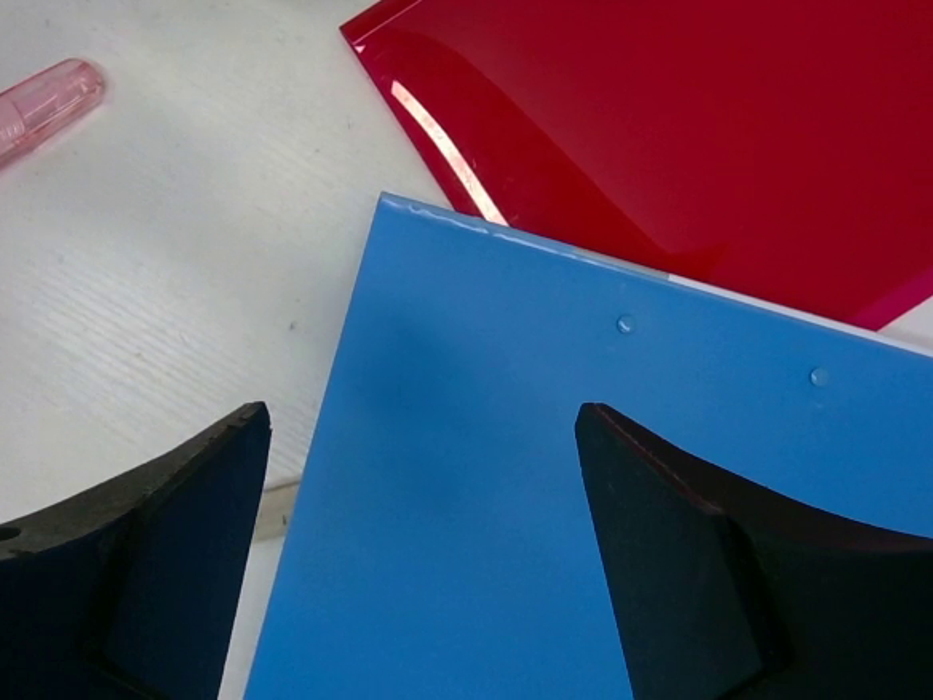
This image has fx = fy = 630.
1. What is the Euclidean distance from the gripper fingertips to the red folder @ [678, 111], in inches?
Estimated at 8.2 inches.
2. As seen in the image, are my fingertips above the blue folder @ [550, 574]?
Yes.
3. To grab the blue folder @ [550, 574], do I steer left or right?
I'd say right.
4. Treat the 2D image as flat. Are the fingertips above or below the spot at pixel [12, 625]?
In the 2D image, the fingertips are above the spot at pixel [12, 625].
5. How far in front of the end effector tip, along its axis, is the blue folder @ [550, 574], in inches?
0.6 inches in the pointing direction.
